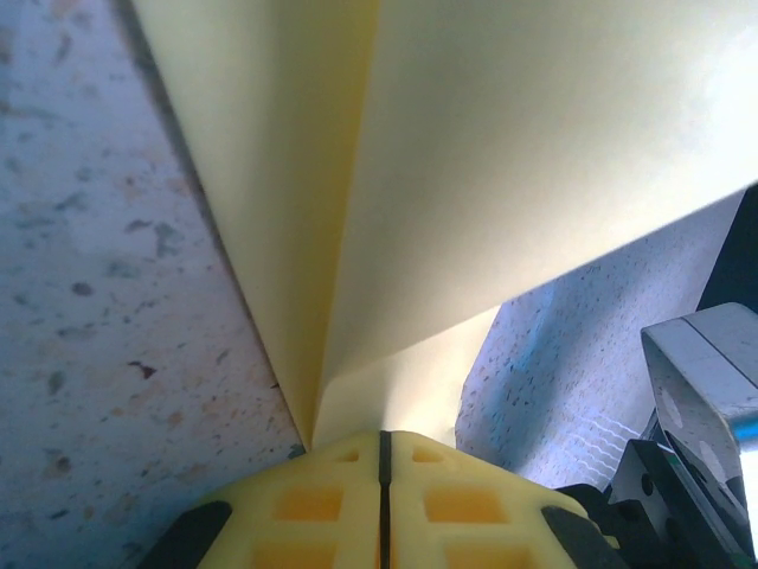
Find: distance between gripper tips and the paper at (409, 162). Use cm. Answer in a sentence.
That's about 5.8 centimetres.
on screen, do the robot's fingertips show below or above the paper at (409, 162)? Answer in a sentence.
The robot's fingertips appear below the paper at (409, 162) in the photo.
